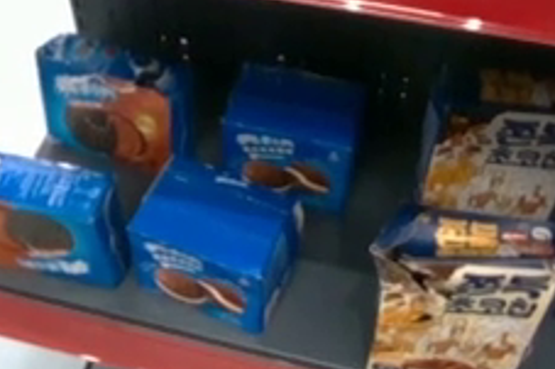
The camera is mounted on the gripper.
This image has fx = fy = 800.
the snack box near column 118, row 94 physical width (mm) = 97
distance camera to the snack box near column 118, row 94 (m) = 0.68
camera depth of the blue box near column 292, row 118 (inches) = 26
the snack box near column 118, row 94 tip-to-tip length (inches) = 5
